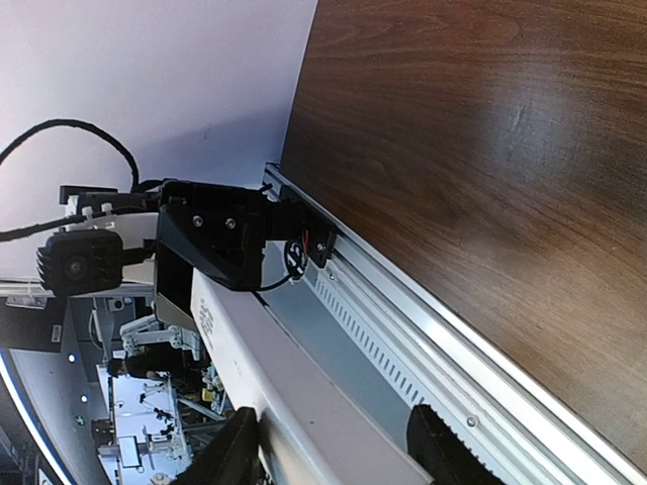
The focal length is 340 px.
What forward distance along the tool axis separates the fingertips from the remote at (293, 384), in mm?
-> 6 mm
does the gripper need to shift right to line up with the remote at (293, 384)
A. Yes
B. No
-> B.
